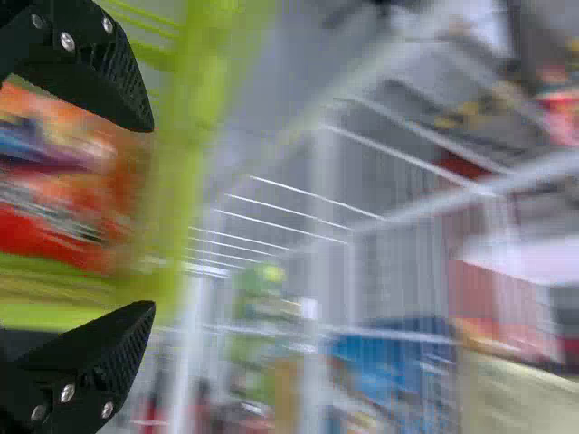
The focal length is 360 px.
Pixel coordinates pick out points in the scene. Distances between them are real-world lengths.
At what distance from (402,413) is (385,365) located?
0.159 ft

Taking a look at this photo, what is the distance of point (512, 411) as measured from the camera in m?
0.260

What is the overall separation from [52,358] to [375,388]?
35.6cm

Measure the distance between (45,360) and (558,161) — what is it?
17.72 inches

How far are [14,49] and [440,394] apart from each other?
0.413 metres

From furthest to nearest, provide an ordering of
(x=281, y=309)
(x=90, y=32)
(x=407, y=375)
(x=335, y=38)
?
(x=335, y=38) → (x=281, y=309) → (x=407, y=375) → (x=90, y=32)

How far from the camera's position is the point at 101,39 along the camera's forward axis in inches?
4.35

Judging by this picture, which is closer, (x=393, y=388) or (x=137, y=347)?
(x=137, y=347)

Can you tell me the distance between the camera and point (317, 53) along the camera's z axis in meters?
1.734

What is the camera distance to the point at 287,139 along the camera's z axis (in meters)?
0.356

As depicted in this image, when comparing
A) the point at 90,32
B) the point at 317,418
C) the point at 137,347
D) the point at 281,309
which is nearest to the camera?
the point at 90,32

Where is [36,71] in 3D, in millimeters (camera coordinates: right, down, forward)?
(-78, -43, 107)

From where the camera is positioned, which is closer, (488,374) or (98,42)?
(98,42)

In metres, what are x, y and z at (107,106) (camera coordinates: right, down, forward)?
(-0.068, -0.040, 0.130)

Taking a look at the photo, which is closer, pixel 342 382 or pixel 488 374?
pixel 488 374

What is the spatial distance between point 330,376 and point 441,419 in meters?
0.129

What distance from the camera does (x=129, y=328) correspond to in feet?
0.447

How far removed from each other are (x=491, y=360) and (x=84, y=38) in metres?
0.327

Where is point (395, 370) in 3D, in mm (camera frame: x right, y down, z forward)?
(111, 169, 385)

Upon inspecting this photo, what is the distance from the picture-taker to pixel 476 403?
285mm

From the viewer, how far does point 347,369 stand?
419 mm

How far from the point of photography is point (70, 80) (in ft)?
0.369

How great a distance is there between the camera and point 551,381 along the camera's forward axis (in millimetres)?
251
